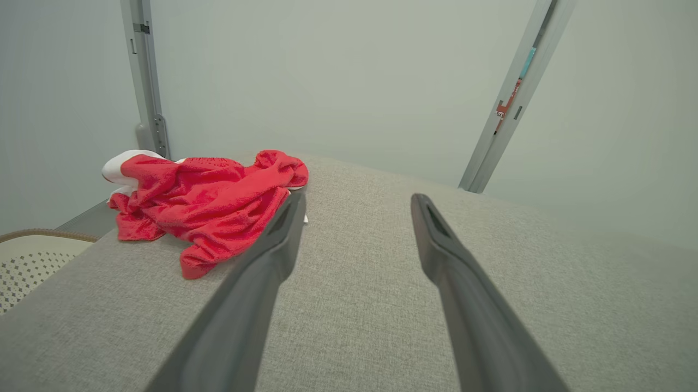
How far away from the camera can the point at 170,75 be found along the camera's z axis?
799 millimetres

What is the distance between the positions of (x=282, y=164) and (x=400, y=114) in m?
0.504

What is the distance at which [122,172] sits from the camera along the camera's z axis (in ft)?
0.872

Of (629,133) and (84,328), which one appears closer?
(84,328)

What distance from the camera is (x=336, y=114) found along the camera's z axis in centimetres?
76.4

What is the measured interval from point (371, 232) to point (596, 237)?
1.262 ft

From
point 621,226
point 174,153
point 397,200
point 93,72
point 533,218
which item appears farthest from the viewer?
point 174,153

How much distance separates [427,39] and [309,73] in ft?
1.033

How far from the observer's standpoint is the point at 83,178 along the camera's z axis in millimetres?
608

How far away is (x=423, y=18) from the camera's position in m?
0.620

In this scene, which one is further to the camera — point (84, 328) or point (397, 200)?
point (397, 200)

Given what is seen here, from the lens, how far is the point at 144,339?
183mm

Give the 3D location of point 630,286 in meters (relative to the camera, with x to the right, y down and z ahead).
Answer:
(0.347, 0.124, 0.310)

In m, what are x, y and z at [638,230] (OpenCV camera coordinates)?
(0.862, 0.132, 0.751)

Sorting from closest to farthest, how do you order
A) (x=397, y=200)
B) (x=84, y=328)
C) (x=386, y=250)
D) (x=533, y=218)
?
(x=84, y=328) → (x=386, y=250) → (x=397, y=200) → (x=533, y=218)

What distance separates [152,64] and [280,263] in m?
0.980

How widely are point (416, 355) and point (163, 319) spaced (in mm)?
195

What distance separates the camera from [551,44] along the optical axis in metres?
0.599

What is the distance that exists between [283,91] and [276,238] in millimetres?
756

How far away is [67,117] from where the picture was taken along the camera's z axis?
1.788 ft

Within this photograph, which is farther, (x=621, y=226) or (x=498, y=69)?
(x=621, y=226)

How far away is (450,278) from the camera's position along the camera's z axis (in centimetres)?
7.1

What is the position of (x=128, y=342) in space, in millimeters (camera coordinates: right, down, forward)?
(-156, 111, 179)
